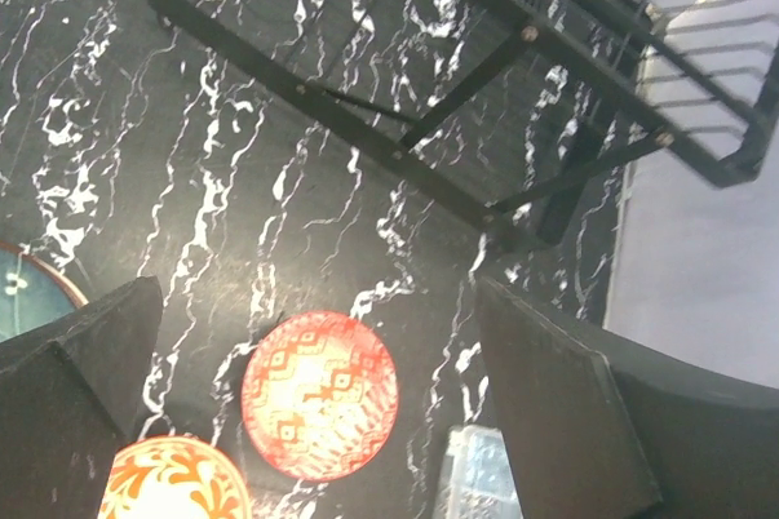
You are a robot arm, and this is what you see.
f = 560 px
Edge to edge, the red plate at <321, 390> spans 12 centimeters.
The distance from the red-patterned bowl at <176, 479> to the dish rack at <469, 44> is 48 centimeters.
The camera depth at the red-patterned bowl at <176, 479> is 41 centimeters.
